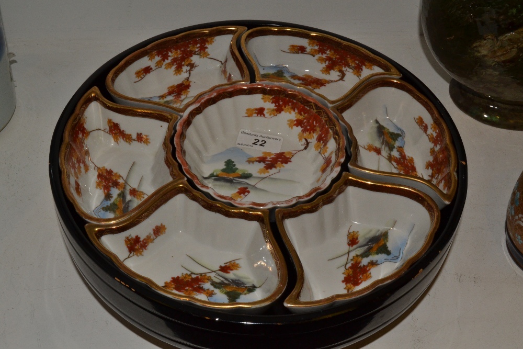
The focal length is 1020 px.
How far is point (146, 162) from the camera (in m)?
0.759
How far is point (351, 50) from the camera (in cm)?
81.8
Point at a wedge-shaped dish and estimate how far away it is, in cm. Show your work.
Location: (197, 250)
Endpoints: (87, 225), (286, 273)
Size in pixels = √((286 − 87)² + (273 − 225)²) = 205 px
Actual size ≈ 14.0 cm
Depth = focal length × actual size ÷ size in pixels = 1020 × 14.0 ÷ 205 = 69.7 cm
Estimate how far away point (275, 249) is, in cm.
67.3
